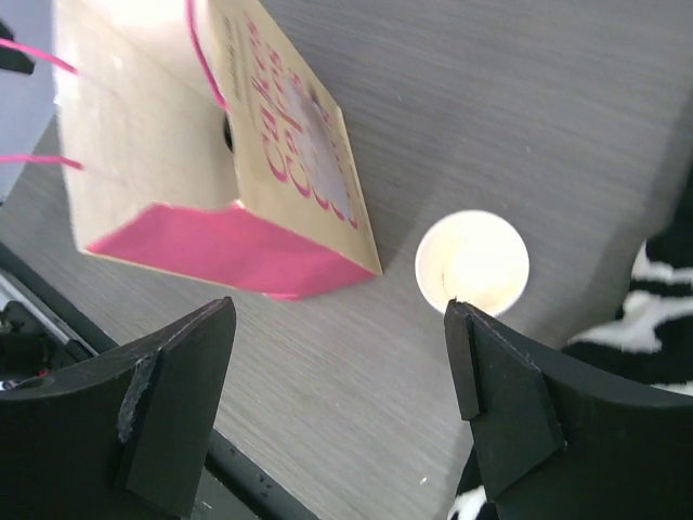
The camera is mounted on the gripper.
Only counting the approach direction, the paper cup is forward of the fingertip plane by 0.187 m.
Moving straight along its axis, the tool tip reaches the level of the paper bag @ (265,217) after 0.085 m.
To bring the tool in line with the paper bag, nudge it left.
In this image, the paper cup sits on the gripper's right.
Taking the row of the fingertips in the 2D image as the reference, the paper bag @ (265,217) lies above it.
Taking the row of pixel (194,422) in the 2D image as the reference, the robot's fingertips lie above it.
